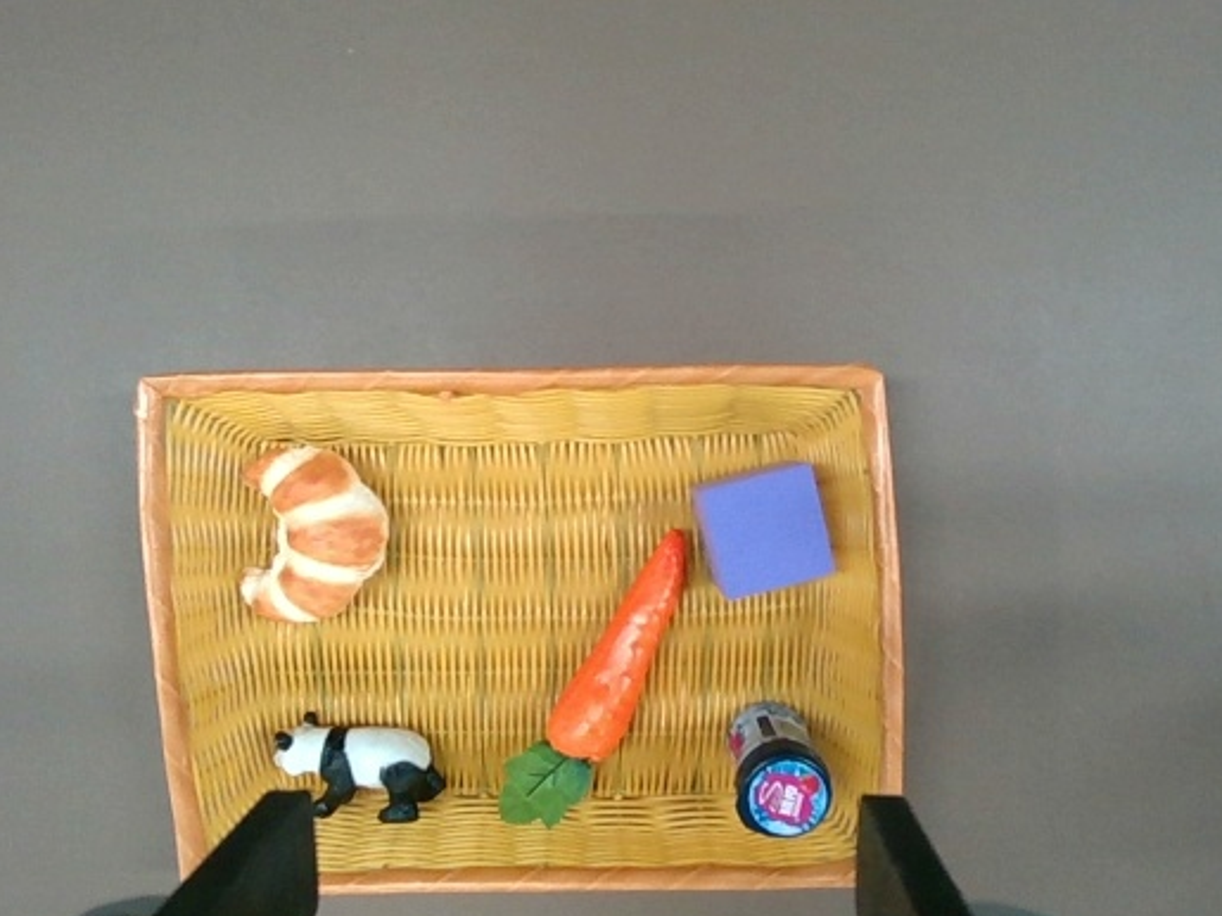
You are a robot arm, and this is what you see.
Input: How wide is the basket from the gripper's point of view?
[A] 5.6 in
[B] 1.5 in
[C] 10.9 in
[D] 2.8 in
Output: [C]
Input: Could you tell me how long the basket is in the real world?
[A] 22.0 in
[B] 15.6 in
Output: [B]
